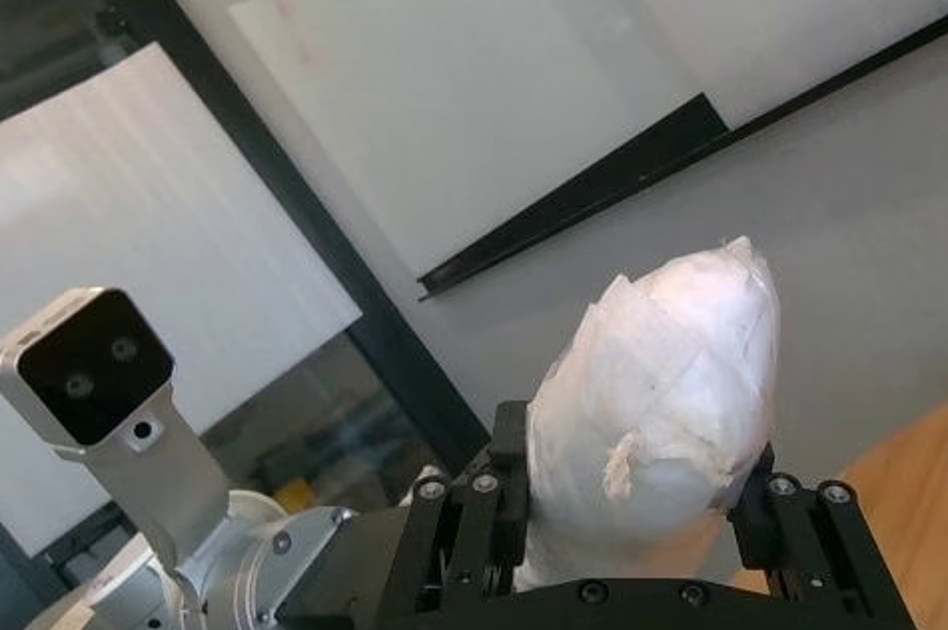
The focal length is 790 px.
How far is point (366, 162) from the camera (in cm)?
173.2
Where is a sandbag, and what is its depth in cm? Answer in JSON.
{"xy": [667, 361], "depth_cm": 13.3}
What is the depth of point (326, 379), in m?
2.291
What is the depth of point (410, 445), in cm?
237.2
